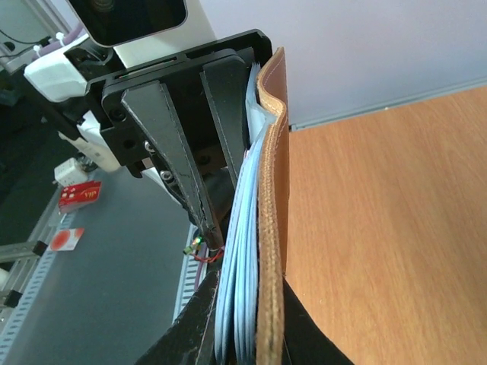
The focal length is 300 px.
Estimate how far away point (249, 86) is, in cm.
13.1
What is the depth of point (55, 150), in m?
3.048
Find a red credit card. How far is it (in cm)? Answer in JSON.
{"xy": [78, 195], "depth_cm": 71.9}
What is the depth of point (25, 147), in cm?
334.2
